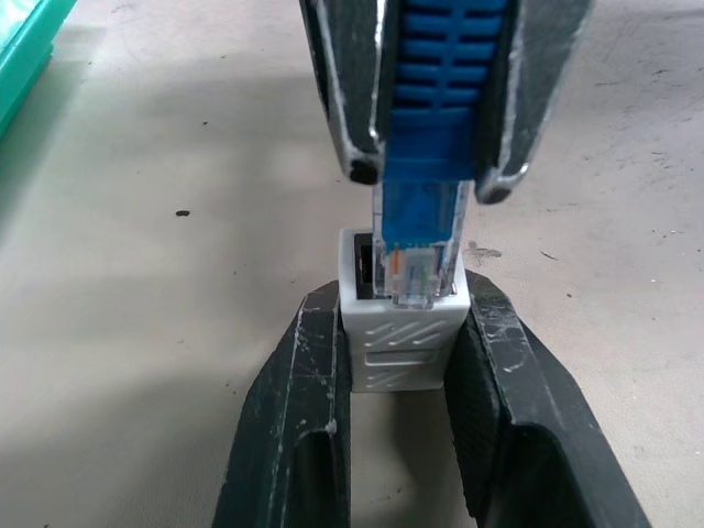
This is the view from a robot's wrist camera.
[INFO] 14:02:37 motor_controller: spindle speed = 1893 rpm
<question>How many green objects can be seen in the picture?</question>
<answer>There is one green object, partly visible in the top left corner.</answer>
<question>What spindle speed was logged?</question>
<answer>1893 rpm</answer>
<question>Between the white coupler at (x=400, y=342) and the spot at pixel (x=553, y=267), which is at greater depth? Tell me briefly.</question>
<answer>The spot at pixel (x=553, y=267), by depth.</answer>
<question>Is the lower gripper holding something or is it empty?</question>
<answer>It is holding a small white block-shaped connector between its jaws.</answer>
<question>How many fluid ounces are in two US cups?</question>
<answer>16 fluid ounces</answer>
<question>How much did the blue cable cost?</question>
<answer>I can't tell its price from a photo.</answer>
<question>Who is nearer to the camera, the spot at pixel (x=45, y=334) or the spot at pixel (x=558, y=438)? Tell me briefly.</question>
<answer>Closer: the spot at pixel (x=558, y=438)</answer>
